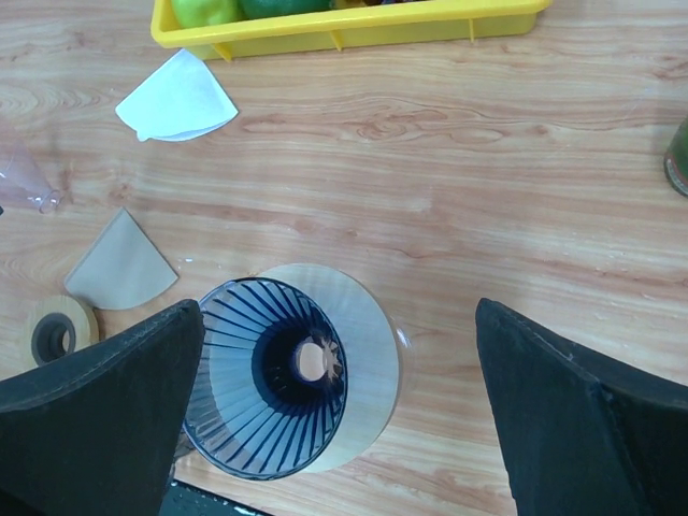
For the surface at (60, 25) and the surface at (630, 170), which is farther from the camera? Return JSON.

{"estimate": "surface at (60, 25)"}

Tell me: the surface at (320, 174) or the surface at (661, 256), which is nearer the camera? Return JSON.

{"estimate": "surface at (661, 256)"}

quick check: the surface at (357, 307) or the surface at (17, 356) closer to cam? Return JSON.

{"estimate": "surface at (357, 307)"}

